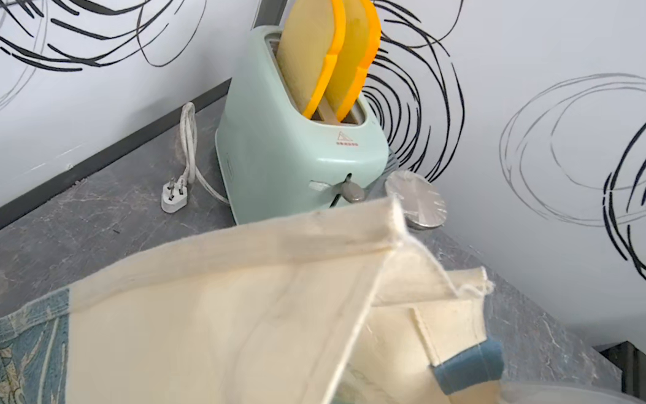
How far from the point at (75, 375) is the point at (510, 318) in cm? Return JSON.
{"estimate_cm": 62.0}
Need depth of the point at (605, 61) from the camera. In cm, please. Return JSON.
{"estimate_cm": 57.3}
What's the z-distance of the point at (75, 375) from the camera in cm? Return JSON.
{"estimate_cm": 12.8}
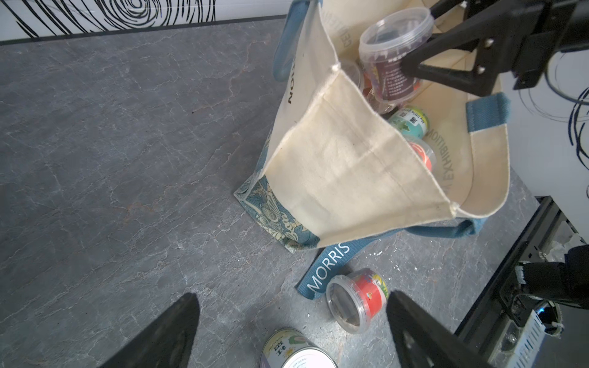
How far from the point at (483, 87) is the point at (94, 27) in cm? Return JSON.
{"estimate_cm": 58.0}
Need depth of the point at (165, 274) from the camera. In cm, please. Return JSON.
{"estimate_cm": 26.3}
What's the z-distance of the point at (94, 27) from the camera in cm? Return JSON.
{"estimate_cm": 36.4}
